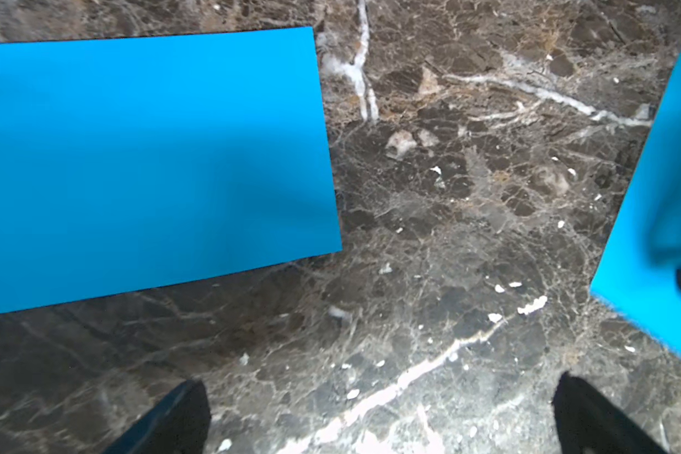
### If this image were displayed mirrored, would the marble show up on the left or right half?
left

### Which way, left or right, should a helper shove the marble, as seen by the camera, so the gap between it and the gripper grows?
right

